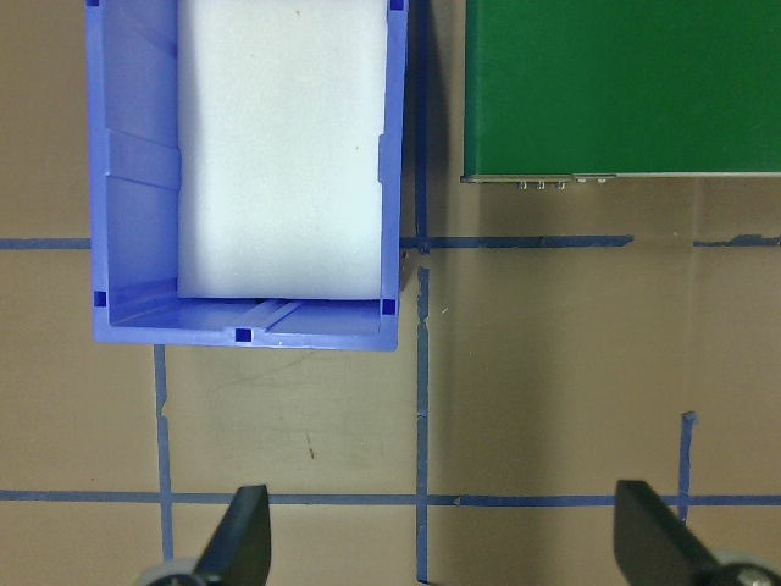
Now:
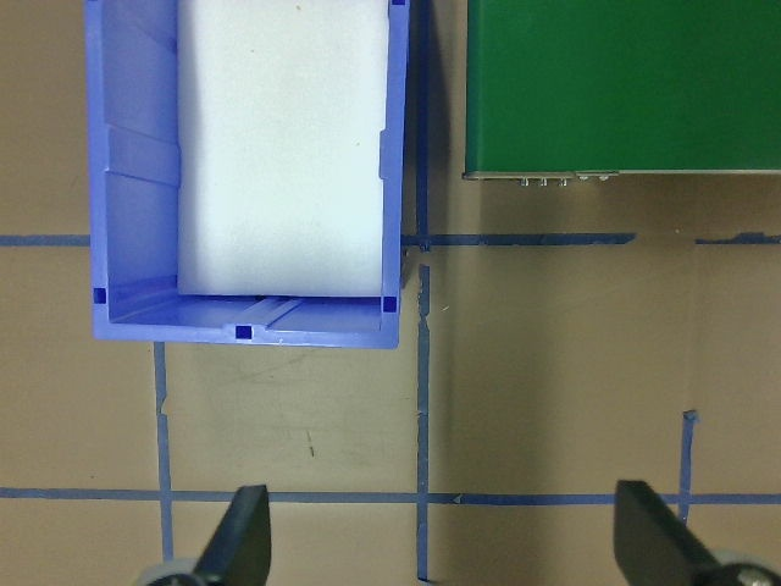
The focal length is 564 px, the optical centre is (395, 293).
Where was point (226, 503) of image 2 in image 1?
[226, 505]
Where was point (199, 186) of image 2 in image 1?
[199, 189]
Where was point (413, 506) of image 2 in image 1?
[412, 507]
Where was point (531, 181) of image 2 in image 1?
[529, 184]
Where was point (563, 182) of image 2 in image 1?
[561, 185]
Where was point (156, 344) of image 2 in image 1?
[156, 347]
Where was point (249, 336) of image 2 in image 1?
[249, 338]
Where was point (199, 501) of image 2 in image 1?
[199, 503]
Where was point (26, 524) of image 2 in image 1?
[26, 526]
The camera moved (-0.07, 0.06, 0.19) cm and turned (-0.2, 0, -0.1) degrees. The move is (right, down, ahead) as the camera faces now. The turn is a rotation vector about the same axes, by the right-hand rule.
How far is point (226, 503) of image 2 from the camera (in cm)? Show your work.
Same point in image 1: (226, 505)
Lens distortion: small
Corrected for the turn = (226, 505) rotated by (0.2, 0, 0.1) degrees = (226, 502)
Disparity in y = 502 - 503 = -1 px, too small to triangulate
Depth ≈ 53.0 cm
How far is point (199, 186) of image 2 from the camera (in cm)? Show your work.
Same point in image 1: (199, 189)
Lens distortion: small
Corrected for the turn = (199, 189) rotated by (0.2, 0, 0.1) degrees = (199, 187)
Disparity in y = 187 - 186 = 1 px, too small to triangulate
Depth ≈ 46.3 cm
